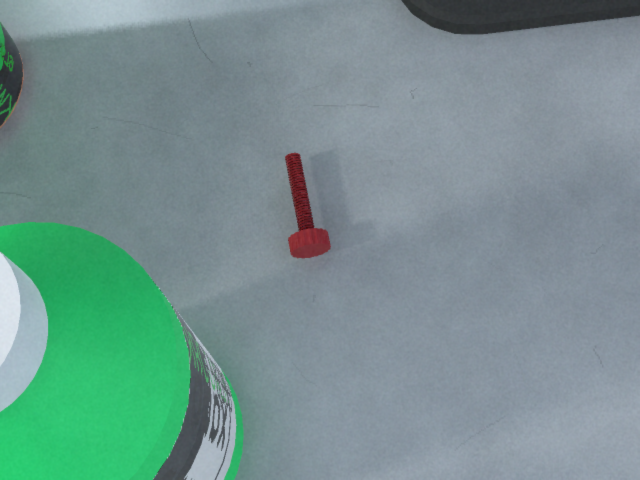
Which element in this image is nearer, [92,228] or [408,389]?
[408,389]

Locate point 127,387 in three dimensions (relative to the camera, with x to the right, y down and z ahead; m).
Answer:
(-0.035, 0.027, 0.176)

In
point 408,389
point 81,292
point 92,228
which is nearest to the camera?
point 81,292

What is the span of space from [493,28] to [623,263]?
8.5 centimetres

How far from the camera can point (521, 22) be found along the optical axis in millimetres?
304

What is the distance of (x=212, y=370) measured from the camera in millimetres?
234

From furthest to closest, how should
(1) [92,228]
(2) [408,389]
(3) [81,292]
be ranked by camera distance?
(1) [92,228] → (2) [408,389] → (3) [81,292]

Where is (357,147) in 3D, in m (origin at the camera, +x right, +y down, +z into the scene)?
(0.012, -0.029, 0.300)

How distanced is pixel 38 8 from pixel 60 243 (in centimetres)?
16.6

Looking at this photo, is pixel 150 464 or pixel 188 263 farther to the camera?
pixel 188 263

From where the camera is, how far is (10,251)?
177 mm

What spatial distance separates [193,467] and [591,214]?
5.63 inches

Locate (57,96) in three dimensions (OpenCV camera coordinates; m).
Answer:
(-0.085, -0.047, 0.313)

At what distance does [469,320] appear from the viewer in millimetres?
280

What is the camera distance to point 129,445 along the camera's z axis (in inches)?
6.99

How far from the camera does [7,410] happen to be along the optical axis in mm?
161

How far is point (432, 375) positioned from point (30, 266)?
137mm

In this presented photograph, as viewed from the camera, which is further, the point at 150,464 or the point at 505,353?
the point at 505,353

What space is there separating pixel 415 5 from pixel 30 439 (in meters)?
0.20

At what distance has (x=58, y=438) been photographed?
16.8 centimetres

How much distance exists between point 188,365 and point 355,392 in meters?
0.09

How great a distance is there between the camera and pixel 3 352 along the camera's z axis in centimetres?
14.7

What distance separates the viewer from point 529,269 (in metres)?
0.28
